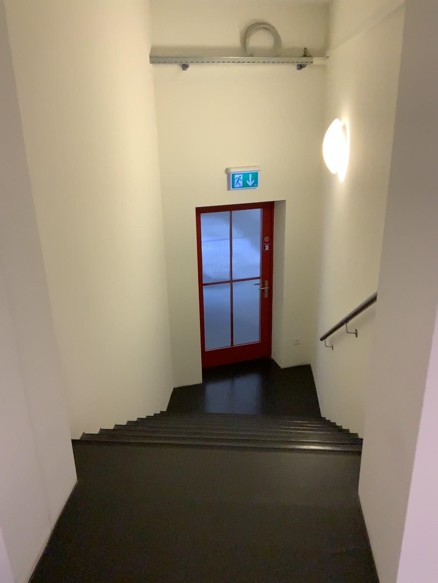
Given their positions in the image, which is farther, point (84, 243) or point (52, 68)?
point (84, 243)

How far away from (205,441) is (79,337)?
904 mm

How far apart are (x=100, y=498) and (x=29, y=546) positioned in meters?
0.37

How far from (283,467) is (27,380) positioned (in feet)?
3.97

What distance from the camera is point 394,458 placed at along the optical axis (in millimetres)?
1496

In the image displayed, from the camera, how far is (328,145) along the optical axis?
400cm

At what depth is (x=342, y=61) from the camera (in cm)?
392

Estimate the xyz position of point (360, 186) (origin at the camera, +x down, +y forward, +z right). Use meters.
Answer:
(-0.64, 3.13, 0.92)

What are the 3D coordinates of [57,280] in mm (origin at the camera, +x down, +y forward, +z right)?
(-24, 2379, -788)

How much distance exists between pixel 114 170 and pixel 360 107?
1.67 m

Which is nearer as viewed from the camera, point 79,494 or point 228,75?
point 79,494

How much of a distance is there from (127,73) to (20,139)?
225cm

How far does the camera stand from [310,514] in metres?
1.96

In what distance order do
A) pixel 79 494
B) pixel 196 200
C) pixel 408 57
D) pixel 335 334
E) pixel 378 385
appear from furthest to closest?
pixel 196 200
pixel 335 334
pixel 79 494
pixel 378 385
pixel 408 57

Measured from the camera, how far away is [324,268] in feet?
15.6

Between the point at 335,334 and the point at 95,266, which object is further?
the point at 335,334

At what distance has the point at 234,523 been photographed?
1925mm

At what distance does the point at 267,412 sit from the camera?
4.62 meters

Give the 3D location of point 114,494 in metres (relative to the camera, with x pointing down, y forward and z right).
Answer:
(0.90, 2.09, -0.45)

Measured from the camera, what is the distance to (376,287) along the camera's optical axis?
6.97 feet

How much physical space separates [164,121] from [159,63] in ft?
1.63

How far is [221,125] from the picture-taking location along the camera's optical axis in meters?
4.83

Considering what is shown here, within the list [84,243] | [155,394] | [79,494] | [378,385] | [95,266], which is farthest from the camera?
[155,394]
